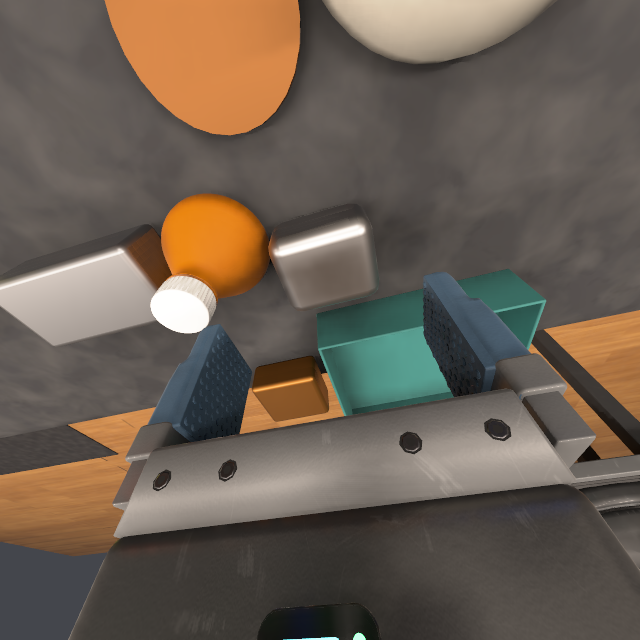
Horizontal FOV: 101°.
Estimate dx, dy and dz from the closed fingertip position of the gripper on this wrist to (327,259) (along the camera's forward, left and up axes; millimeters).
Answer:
(63, -3, 50)

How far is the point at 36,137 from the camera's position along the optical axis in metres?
0.182

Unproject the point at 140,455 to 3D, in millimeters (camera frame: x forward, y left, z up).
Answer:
(79, 54, -41)

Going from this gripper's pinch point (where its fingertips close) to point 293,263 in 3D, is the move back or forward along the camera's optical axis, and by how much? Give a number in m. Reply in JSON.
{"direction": "forward", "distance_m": 0.064}

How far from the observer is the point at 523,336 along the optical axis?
259mm

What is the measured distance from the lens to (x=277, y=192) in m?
0.210

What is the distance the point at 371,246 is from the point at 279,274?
7.3 centimetres

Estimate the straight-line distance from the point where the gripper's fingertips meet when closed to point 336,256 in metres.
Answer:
0.081

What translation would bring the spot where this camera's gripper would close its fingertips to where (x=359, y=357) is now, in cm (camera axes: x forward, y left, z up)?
(20.2, -4.7, -4.3)

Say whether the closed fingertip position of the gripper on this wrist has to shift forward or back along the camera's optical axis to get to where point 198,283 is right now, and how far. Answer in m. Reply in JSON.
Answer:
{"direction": "forward", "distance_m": 0.030}

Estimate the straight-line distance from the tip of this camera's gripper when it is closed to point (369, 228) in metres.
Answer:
0.094

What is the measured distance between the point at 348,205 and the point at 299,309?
92mm

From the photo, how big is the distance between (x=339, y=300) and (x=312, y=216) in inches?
2.75

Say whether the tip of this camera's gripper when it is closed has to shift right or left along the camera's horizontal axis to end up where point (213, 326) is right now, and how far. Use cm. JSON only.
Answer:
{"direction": "left", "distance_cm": 5.4}

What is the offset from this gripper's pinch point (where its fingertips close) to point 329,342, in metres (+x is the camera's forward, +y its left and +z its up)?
(0.119, -0.006, -0.017)

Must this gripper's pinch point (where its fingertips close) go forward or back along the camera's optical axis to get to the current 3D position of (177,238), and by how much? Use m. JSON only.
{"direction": "forward", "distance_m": 0.054}

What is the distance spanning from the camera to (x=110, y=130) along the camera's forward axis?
18.1cm

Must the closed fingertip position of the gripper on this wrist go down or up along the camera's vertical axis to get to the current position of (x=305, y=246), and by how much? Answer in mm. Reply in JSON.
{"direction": "up", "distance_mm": 57}

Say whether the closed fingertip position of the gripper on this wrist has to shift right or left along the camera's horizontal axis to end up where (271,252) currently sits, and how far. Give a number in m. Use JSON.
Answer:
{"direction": "left", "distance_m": 0.039}

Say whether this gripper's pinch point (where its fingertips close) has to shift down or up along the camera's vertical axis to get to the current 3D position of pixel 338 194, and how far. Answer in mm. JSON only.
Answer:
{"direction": "up", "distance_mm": 106}
